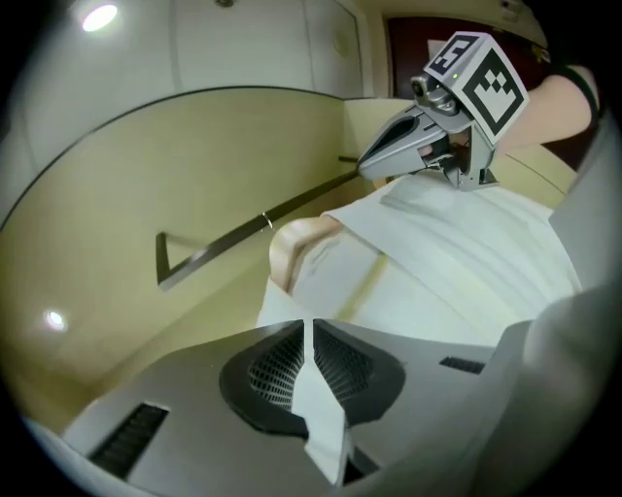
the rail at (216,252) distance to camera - 8.9 inches
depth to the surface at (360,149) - 22.8 inches
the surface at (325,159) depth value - 21.6 inches
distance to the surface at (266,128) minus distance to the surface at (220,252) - 4.3 inches
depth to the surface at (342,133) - 21.2 inches
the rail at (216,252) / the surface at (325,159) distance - 21.2 inches
